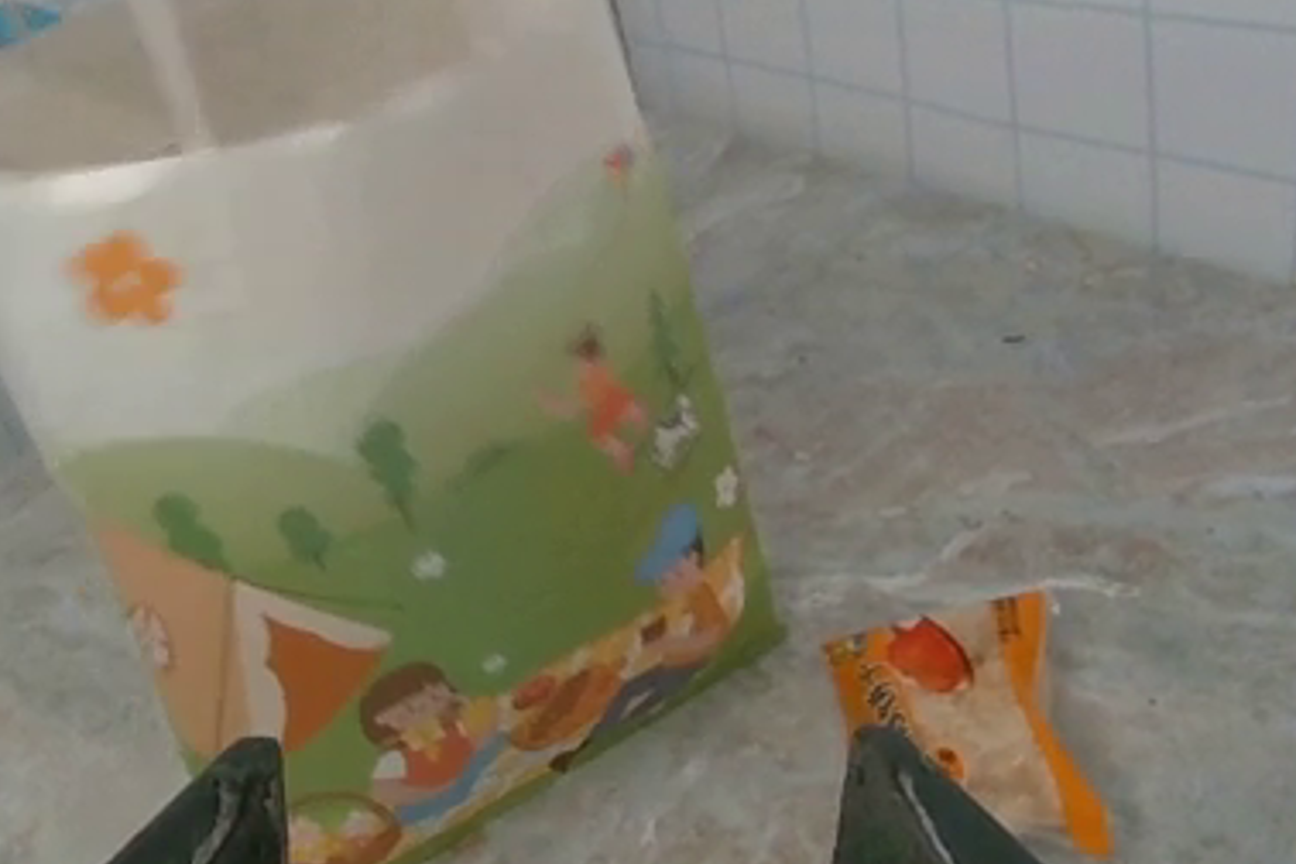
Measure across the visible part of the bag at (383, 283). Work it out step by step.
True span ≈ 17.4 cm
Endpoints: (42, 453), (653, 150)
Apparent span = sqrt((653 - 42)^2 + (453 - 150)^2) = 682 px
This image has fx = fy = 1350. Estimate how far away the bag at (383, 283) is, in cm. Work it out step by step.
Distance = focal length * true span / apparent span = 1350 * 17.4 / 682 = 34.4 cm
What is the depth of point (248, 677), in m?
0.369
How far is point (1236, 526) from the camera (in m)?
0.475
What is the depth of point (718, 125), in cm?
88.1
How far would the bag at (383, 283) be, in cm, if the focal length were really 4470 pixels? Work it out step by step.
Distance = focal length * true span / apparent span = 4470 * 17.4 / 682 = 114.0 cm
